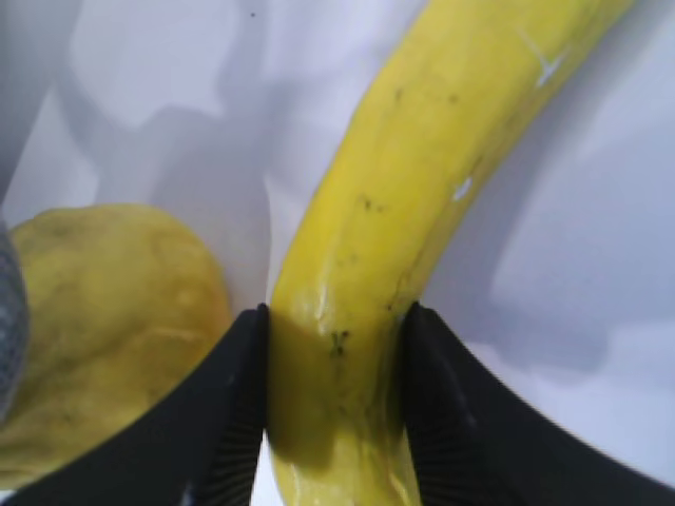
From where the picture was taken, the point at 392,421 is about 4.3 in away.
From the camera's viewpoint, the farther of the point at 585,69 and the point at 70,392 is the point at 585,69.
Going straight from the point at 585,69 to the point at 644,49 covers 0.5 in.
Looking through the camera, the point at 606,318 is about 4.8 in away.
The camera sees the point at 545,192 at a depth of 5.1 in.
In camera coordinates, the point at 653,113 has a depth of 4.8 in.
